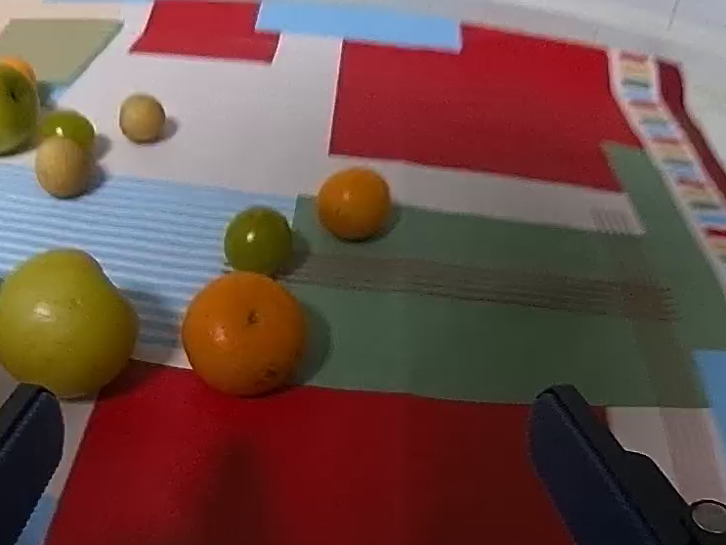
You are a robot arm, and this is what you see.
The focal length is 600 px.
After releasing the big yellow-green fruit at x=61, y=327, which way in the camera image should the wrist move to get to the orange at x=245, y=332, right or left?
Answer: right
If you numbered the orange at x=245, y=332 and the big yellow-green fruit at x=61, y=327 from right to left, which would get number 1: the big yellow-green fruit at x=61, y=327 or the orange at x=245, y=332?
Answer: the orange
